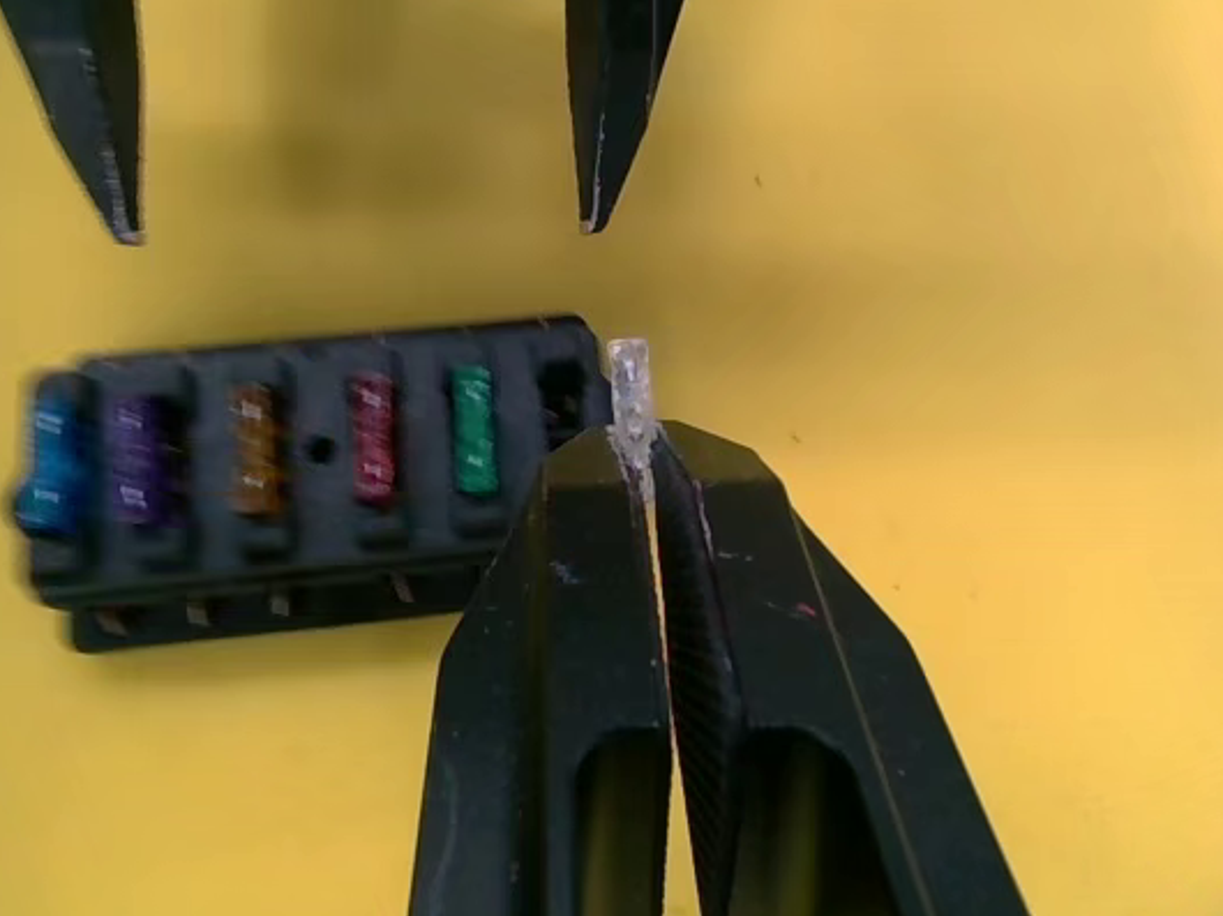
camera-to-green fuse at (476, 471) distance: 5 in
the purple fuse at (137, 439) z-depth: 5 in
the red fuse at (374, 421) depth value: 6 in
